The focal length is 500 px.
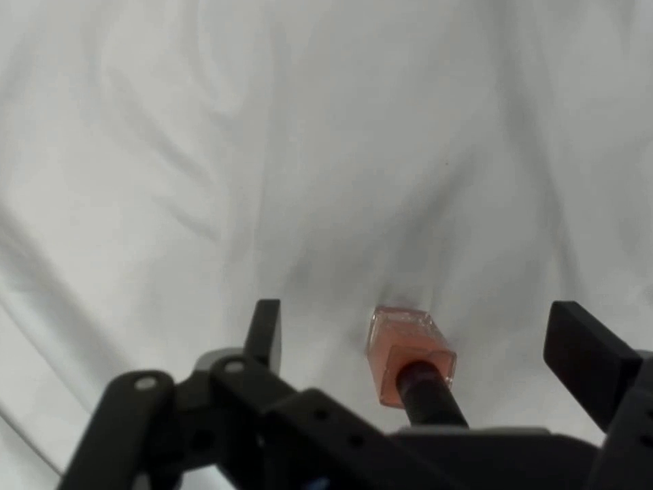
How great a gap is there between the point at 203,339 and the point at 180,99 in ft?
0.356

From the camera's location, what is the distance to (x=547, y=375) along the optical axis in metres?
0.244

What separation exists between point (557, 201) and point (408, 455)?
17.9cm

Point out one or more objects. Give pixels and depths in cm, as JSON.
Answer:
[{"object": "peach nail polish", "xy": [405, 344], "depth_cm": 19.9}]

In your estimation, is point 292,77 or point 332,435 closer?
point 332,435

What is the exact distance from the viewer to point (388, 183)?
0.220 meters

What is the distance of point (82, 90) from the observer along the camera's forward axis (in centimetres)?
20.7

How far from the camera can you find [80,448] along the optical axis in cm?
8.8

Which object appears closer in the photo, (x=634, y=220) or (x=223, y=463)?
(x=223, y=463)

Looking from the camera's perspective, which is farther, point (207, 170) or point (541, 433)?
point (207, 170)

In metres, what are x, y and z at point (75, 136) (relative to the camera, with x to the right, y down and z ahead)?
(-0.106, -0.046, 0.211)

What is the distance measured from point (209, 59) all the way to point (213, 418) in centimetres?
15.0

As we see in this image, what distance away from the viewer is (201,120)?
8.31 inches

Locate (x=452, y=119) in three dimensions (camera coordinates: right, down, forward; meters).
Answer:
(0.054, -0.054, 0.214)

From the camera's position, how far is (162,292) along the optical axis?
8.97 inches

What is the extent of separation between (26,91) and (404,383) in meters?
0.193

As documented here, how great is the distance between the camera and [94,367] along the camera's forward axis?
229 mm

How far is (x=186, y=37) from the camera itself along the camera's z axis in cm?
20.3
